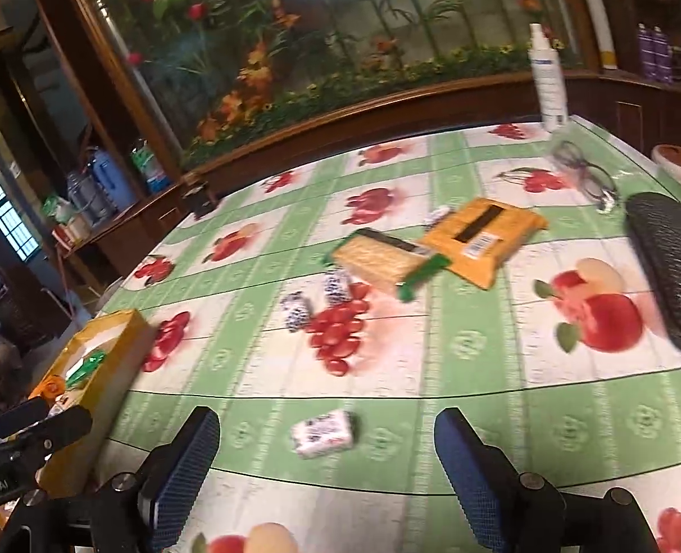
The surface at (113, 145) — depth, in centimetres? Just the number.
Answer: 133.1
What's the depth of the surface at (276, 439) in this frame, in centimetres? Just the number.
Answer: 19.7
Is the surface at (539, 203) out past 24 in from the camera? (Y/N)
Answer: N.
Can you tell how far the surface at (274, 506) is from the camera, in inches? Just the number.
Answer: 6.3
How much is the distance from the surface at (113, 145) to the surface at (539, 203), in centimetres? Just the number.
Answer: 174.3
